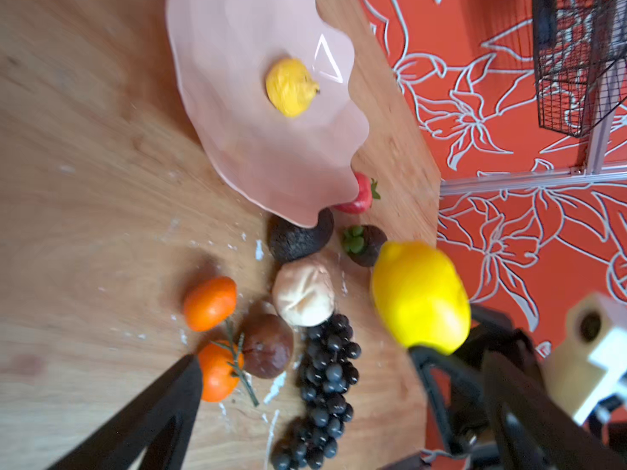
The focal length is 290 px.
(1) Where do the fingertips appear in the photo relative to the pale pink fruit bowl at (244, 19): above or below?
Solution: Below
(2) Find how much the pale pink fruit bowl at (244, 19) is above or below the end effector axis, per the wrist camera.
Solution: Up by 115 mm
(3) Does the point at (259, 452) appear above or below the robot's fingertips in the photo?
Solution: Below
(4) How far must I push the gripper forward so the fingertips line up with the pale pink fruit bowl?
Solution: 264 mm
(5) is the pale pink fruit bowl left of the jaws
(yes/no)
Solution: Yes
